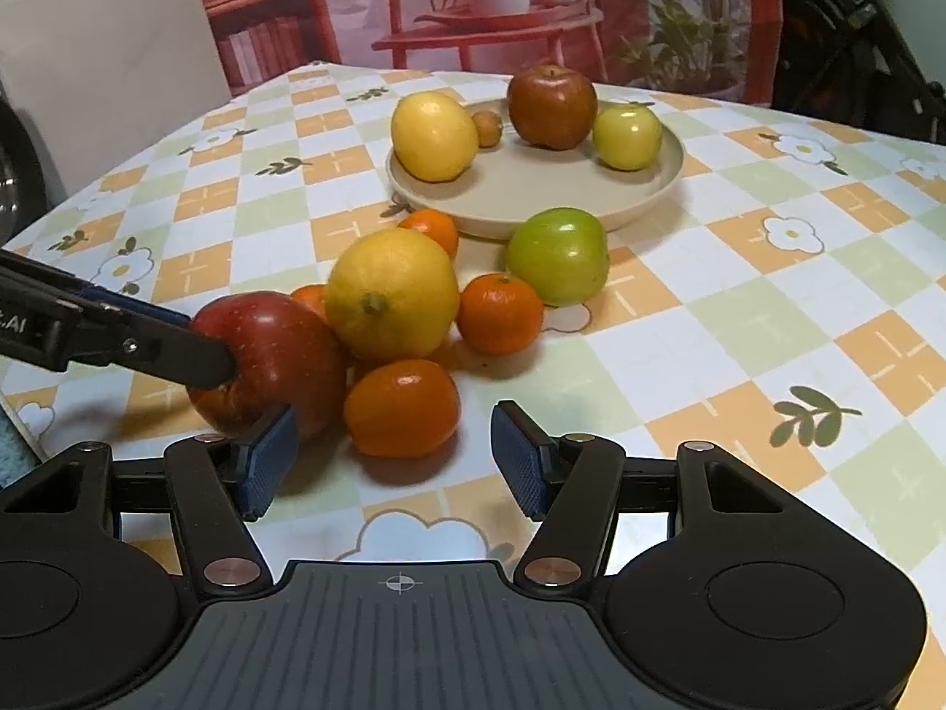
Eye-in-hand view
If this photo were rotated 180 degrees, which would then sit nearer the bottom edge, the green fruit at pixel [558, 253] or the orange at pixel [400, 411]? the green fruit
Would nudging the green fruit at pixel [558, 253] leftward in the camera's view give it more room from the orange at pixel [400, 411]? no
Suppose the lemon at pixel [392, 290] was accidentally set down in the green fruit at pixel [558, 253]'s spot. To return it, should it go left or right in this view? left
